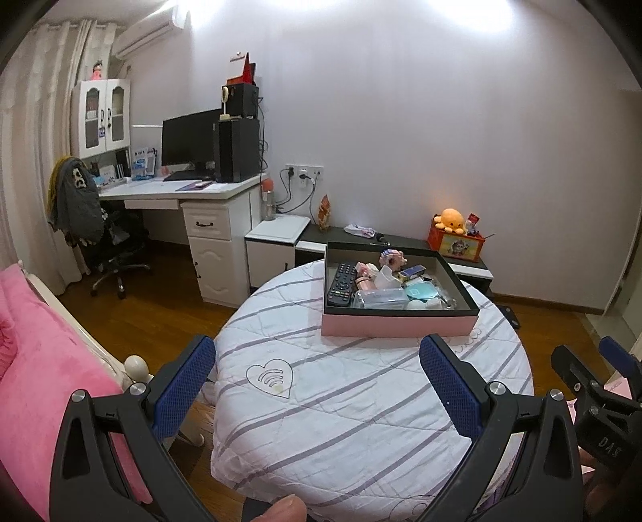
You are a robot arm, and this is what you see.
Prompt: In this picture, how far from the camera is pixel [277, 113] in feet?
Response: About 4.4ft.

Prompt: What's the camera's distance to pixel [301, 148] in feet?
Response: About 4.7ft.

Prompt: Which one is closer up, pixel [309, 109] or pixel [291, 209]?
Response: Pixel [309, 109].

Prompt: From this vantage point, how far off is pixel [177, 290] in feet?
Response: About 5.1ft.

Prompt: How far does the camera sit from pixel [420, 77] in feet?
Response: About 3.5ft.

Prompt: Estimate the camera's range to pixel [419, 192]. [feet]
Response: About 4.7ft.

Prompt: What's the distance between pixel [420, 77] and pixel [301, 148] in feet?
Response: About 2.9ft.

